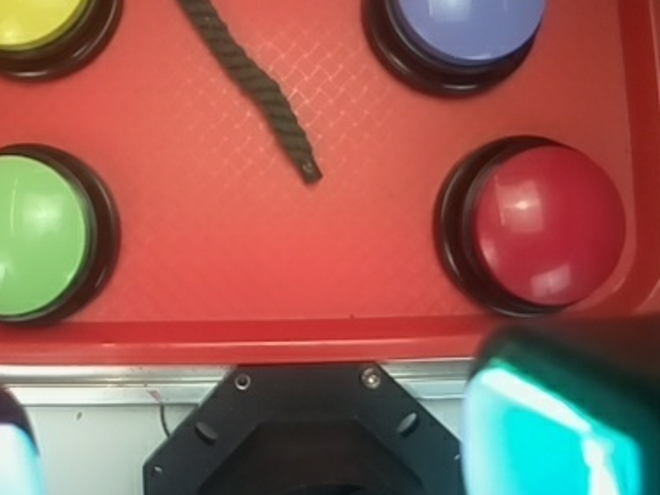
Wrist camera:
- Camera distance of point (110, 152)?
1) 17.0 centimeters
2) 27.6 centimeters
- 2
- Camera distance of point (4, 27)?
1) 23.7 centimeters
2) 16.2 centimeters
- 1
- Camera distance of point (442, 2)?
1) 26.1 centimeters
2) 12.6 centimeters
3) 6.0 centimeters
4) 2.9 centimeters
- 1
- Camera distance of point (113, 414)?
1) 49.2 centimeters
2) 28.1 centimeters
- 2
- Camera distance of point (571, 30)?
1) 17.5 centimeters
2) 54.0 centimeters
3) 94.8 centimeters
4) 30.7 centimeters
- 4
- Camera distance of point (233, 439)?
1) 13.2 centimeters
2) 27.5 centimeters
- 2
